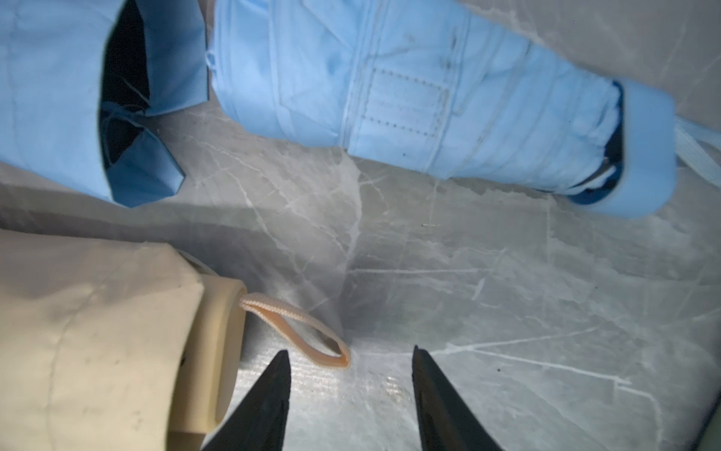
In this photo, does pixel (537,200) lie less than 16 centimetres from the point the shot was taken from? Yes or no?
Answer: Yes.
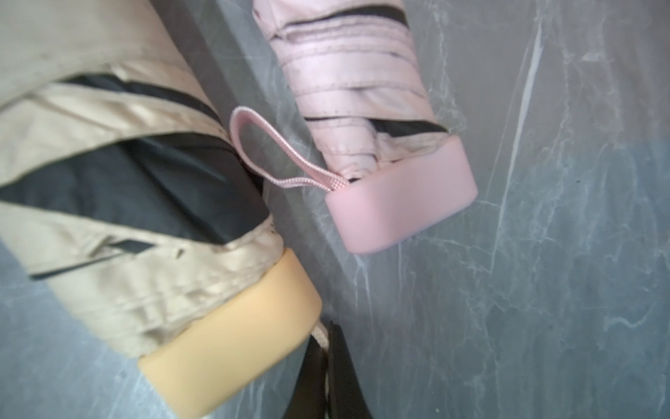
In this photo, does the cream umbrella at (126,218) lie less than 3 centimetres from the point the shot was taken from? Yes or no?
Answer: No.
